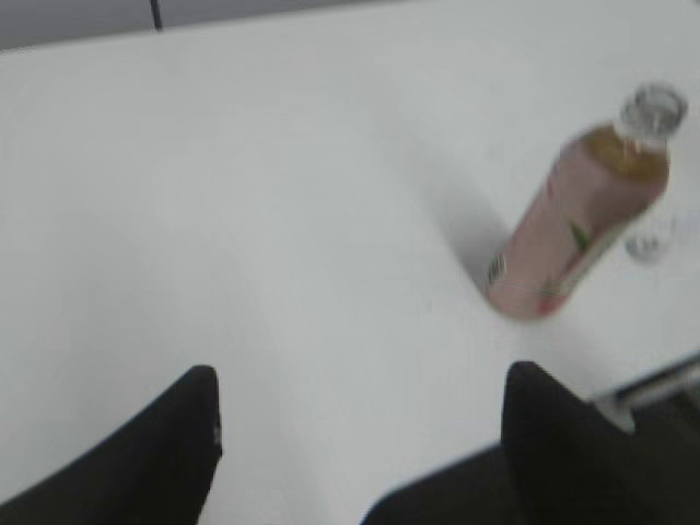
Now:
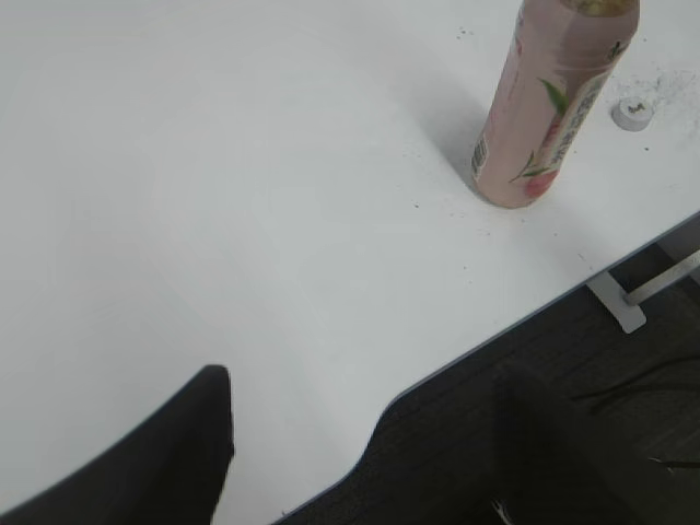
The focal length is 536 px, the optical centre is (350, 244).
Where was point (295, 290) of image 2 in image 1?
[303, 374]
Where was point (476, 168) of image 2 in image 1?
[491, 279]
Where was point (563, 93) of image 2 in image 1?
[587, 235]
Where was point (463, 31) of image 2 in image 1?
[495, 142]
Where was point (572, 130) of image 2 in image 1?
[590, 264]
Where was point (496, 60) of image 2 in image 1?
[522, 175]
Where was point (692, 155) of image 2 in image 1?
out of view
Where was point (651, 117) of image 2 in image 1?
[665, 254]
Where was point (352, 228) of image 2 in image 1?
[367, 319]
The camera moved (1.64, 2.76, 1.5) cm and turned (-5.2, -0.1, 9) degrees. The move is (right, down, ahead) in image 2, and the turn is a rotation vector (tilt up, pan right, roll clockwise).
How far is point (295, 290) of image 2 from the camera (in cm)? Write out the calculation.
Same point in image 1: (303, 374)
Lens distortion: small
With the camera's turn undone = (303, 374) rotated by (5.2, 0.1, -9) degrees = (322, 329)
Shift in y = 329 - 290 = 39 px
Pixels from centre = 329 - 244 = 85 px
Depth = (focal length · move down - pixels from centre · move ahead) / shift = (536 · 2.76 - 85 · 1.5) / 39 = (1479.36 - 127.5) / 39 = 1351.86 / 39 = 34.7 cm
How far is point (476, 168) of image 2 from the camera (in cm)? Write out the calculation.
Same point in image 1: (491, 279)
Lens distortion: small
With the camera's turn undone = (491, 279) rotated by (5.2, 0.1, -9) degrees = (492, 208)
Shift in y = 208 - 168 = 40 px
Pixels from centre = 208 - 244 = -36 px
Depth = (focal length · move down - pixels from centre · move ahead) / shift = (536 · 2.76 - (-36) · 1.5) / 40 = (1479.36 - (-54)) / 40 = 1533.36 / 40 = 38.3 cm
